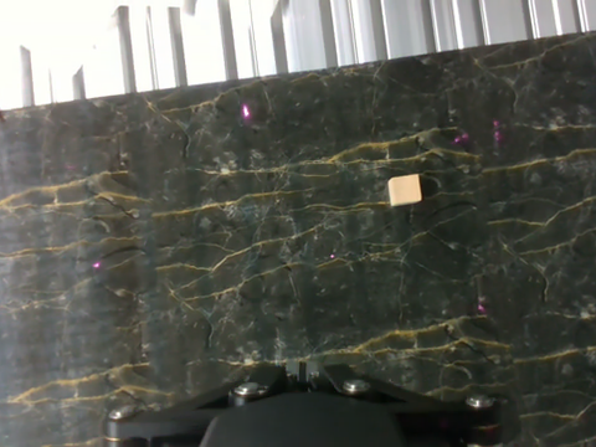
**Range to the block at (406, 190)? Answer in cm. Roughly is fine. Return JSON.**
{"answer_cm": 42}

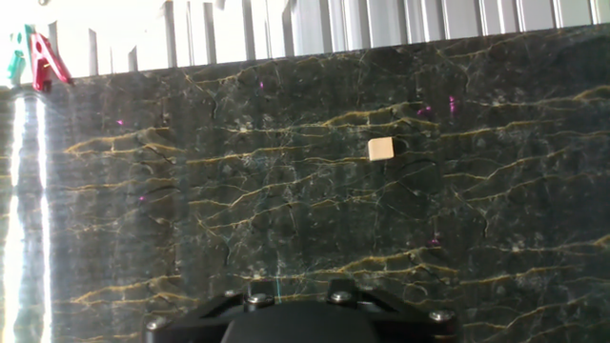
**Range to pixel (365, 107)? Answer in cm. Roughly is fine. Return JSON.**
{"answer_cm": 44}

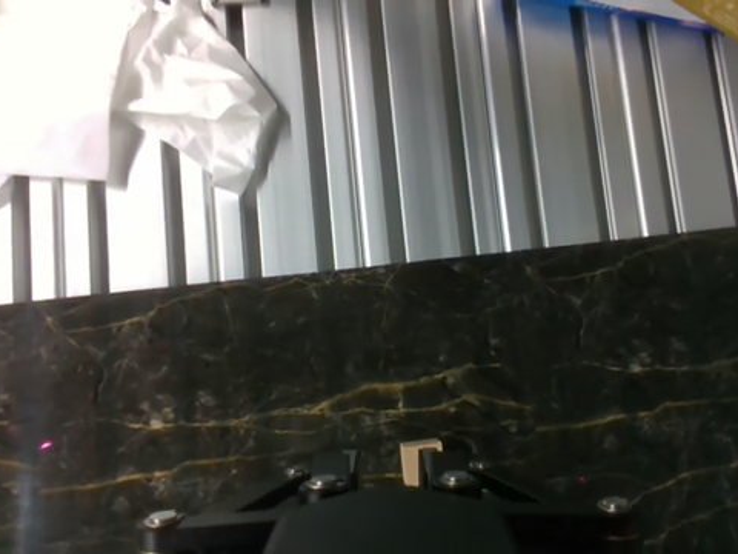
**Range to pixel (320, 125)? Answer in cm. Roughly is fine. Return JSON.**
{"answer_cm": 39}

